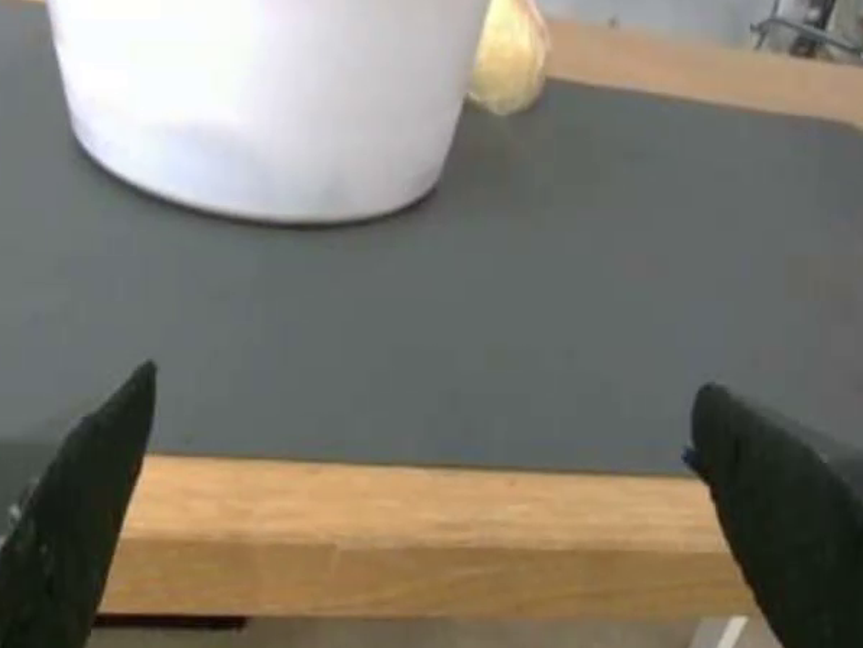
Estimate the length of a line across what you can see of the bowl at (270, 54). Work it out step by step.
True span ≈ 18.3 cm
Endpoints: (57, 54), (477, 54)
Apparent span = 477 - 57 = 420 px
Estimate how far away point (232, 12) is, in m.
0.257
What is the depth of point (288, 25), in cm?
26.1
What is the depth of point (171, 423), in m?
0.214
